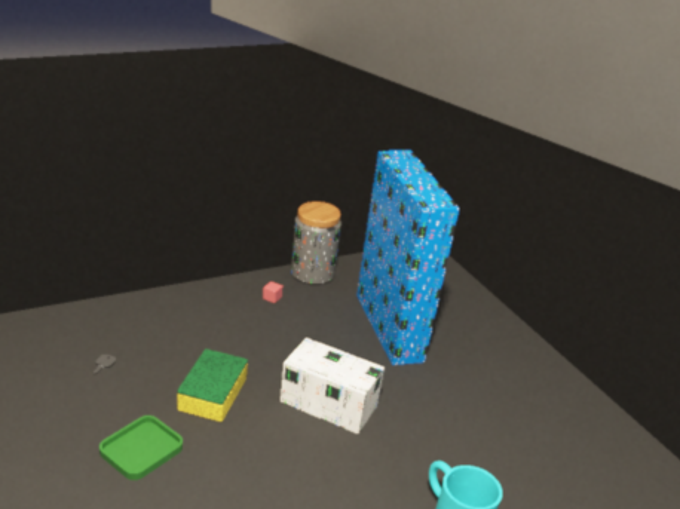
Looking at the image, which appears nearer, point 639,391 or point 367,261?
point 367,261

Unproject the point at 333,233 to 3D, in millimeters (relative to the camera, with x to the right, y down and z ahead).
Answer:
(-13, -36, 1393)

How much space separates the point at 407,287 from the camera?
1181mm

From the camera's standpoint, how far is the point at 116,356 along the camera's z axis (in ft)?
3.920

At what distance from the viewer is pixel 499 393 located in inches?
48.27

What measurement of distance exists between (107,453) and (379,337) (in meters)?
0.505

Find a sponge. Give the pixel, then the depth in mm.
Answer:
[213,385], 1106 mm

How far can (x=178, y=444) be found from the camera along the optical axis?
1.031 m

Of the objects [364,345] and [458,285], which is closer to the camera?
[364,345]

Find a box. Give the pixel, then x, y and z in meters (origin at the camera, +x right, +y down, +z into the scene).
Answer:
(404, 254), at (0.097, 0.001, 1.188)

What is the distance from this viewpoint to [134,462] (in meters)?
1.005

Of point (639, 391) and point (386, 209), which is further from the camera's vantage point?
point (639, 391)

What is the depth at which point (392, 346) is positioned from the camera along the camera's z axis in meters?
1.252

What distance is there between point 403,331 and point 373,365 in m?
0.118

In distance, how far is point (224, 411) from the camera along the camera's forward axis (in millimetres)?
1098

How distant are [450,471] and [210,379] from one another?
1.229ft

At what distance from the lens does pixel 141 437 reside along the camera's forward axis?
1047mm

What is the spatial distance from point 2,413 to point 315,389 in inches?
17.69

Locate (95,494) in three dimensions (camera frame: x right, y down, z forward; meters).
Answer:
(-0.313, 0.308, 0.953)
